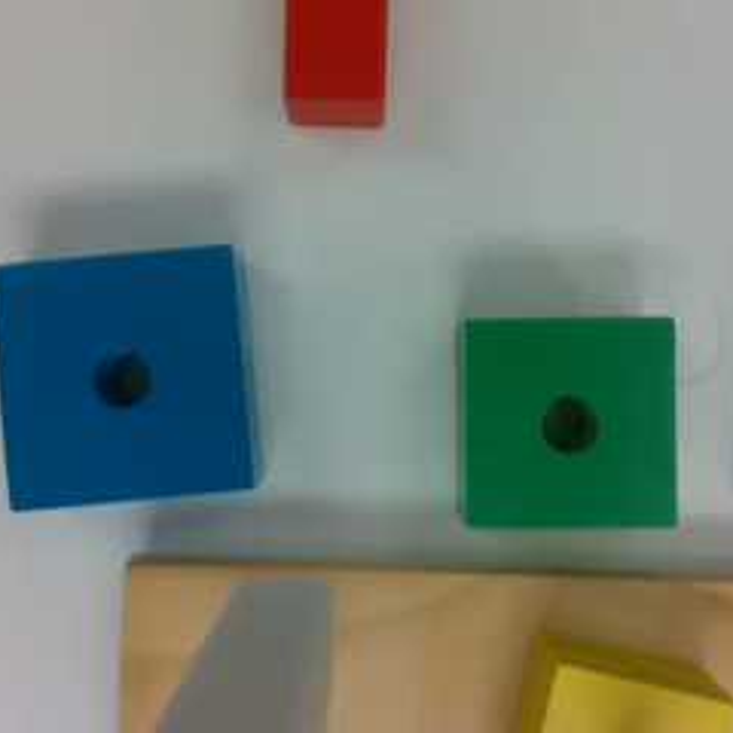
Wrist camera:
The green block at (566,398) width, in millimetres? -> 59
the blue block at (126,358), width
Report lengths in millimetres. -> 70
